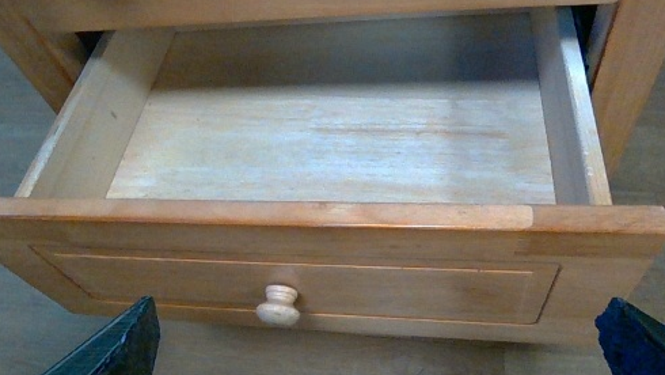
Input: how far forward must the claw go to be level with the drawer located at (296, 218)
Output: 13.0 cm
Input: If you want to line up with the drawer located at (296, 218), is it a left or a right move?
Output: left
